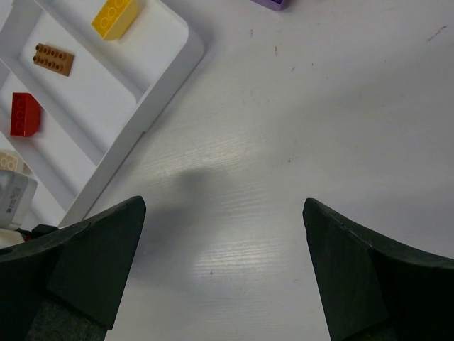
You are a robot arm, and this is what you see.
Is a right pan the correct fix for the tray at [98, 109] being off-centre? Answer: No.
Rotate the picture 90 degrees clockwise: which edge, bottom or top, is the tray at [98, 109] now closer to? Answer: Top.
